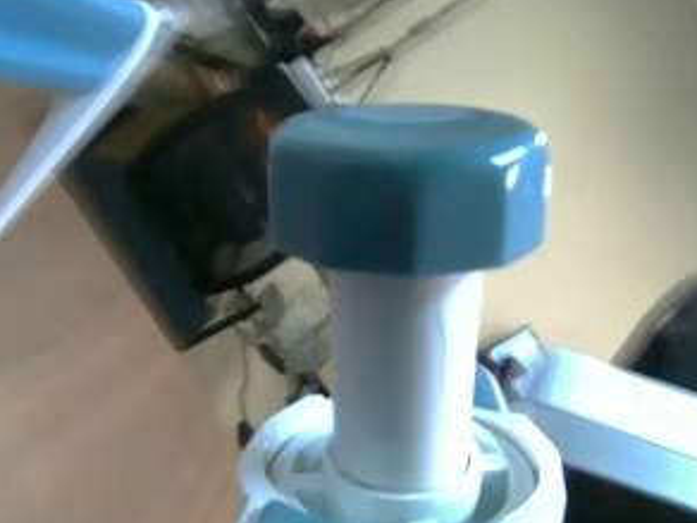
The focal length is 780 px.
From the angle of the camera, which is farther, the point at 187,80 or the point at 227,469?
the point at 187,80

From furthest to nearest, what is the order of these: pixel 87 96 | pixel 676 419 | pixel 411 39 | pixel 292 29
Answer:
pixel 411 39 > pixel 292 29 > pixel 87 96 > pixel 676 419

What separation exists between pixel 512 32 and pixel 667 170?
102.2 centimetres

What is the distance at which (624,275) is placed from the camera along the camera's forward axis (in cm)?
387.6

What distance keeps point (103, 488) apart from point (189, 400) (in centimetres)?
25.8

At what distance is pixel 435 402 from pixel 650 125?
409.3cm

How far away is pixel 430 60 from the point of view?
3.819 meters

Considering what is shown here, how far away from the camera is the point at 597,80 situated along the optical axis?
3.823 metres

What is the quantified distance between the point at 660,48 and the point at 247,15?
2036mm

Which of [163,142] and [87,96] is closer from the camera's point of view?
[87,96]

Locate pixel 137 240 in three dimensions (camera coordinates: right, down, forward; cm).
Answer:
(-54.4, -5.2, 202.2)

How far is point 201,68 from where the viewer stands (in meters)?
2.247

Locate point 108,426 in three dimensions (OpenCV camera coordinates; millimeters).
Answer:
(-230, 159, 736)

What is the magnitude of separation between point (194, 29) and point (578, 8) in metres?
2.225

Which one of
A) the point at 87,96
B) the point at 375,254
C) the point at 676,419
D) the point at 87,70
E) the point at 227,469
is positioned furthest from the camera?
the point at 227,469

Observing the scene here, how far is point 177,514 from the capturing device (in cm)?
76.4

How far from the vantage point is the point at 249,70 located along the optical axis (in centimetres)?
240.9

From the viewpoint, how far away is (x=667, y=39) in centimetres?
379.6

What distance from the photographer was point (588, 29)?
380.2 centimetres

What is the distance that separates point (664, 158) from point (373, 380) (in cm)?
410.8

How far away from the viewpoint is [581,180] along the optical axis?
12.666 feet

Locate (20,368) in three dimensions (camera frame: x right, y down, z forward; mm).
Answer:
(-280, 92, 659)

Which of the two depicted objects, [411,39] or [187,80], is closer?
[187,80]
